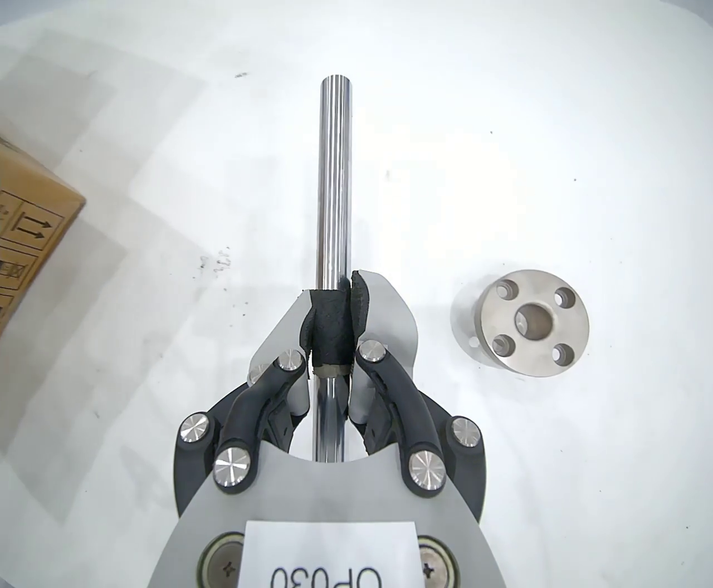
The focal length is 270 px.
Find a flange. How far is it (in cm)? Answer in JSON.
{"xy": [531, 322], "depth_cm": 14.3}
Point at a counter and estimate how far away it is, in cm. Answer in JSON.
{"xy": [502, 139], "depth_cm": 18.2}
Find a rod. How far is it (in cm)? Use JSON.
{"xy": [337, 166], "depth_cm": 12.5}
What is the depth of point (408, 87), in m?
0.198
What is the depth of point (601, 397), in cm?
14.5
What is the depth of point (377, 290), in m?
0.108
